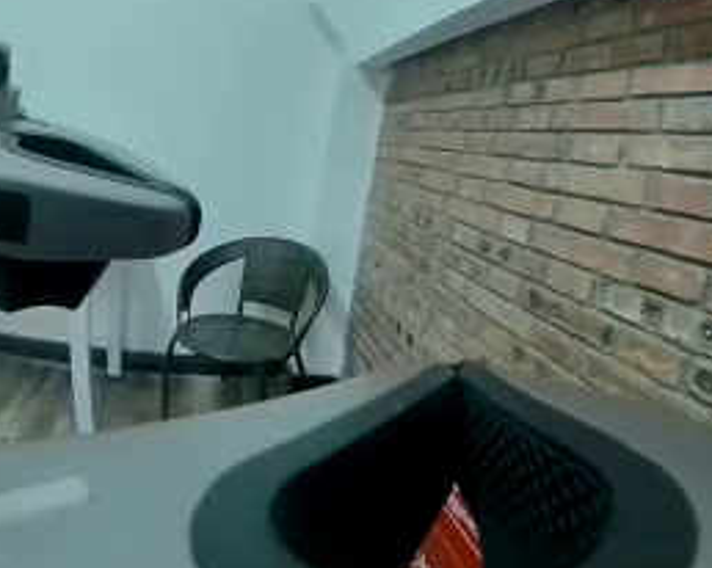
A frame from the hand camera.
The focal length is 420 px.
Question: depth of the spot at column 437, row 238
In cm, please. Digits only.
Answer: 112.2

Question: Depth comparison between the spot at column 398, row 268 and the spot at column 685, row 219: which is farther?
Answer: spot at column 398, row 268

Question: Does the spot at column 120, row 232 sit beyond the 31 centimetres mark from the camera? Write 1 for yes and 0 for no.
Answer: 0

